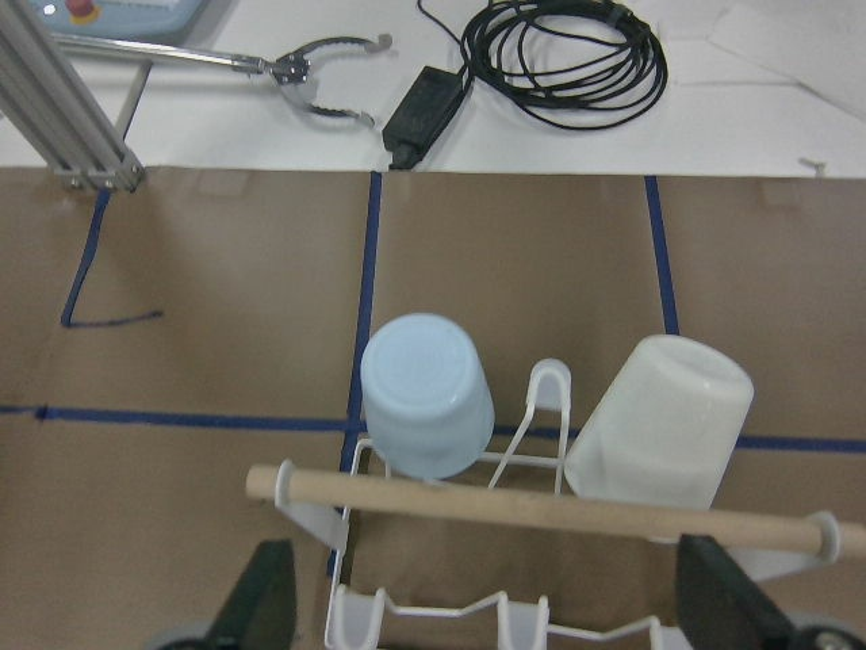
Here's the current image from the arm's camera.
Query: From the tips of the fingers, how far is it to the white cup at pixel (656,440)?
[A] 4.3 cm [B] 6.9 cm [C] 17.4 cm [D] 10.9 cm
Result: C
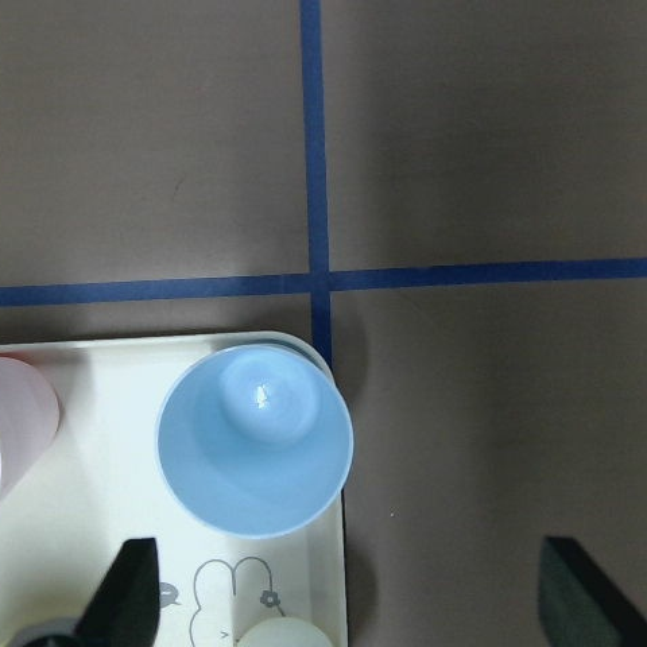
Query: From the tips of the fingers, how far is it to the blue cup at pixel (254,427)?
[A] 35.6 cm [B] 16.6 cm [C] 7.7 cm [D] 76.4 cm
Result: B
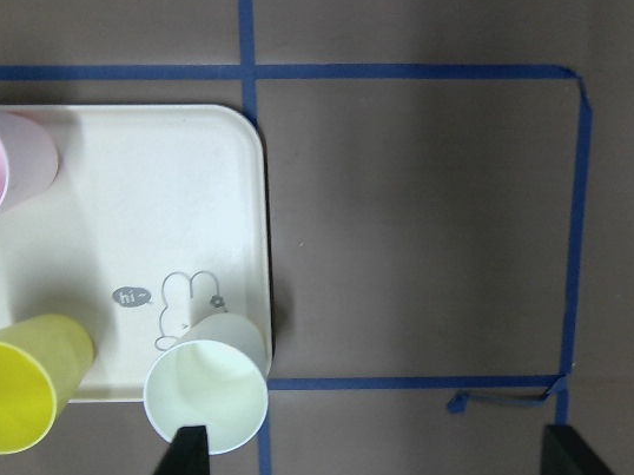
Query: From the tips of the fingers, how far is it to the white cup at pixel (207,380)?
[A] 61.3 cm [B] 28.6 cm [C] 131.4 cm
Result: B
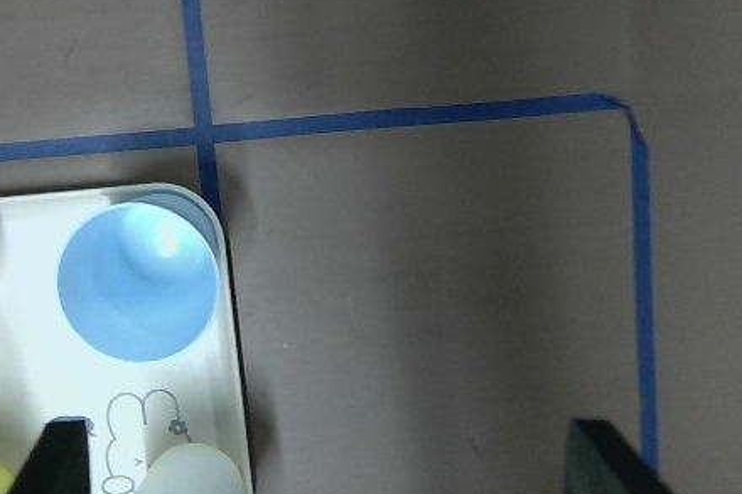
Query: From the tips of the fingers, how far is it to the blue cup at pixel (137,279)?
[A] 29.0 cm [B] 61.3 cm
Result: A
